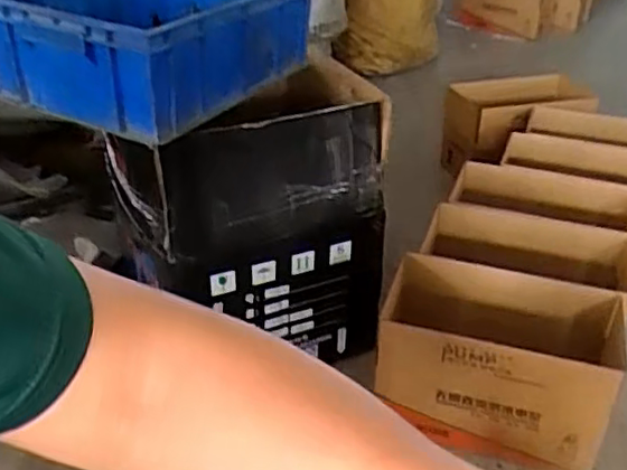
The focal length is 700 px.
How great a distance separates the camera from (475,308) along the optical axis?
1.120 m

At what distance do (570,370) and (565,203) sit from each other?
484 millimetres

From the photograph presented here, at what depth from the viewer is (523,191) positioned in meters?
1.317

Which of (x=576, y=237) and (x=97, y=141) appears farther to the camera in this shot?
(x=97, y=141)

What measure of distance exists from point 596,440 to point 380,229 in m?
0.434

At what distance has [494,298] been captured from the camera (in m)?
1.098

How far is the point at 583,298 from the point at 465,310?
185 mm

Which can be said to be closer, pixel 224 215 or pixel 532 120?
pixel 224 215

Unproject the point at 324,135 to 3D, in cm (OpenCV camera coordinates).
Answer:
(1.5, -13.7, 96.9)

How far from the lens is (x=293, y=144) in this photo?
0.951m

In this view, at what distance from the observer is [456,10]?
260.2cm

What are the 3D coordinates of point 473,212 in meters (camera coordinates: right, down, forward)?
(0.278, -0.040, 1.208)

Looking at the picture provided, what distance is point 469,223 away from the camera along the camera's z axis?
1215 mm

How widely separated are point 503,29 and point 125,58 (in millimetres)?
2081

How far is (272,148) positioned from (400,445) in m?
0.655

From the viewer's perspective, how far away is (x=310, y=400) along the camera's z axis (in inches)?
13.16

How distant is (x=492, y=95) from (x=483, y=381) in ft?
3.007

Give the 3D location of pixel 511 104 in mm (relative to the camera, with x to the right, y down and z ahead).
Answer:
(476, -315, 1670)

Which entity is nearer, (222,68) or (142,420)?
(142,420)

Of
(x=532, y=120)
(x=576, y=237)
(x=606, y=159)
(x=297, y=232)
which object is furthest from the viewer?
(x=532, y=120)

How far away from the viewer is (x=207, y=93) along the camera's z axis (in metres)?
0.911

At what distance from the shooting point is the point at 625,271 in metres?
1.182

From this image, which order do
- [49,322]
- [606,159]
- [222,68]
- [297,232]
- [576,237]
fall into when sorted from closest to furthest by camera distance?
[49,322], [222,68], [297,232], [576,237], [606,159]
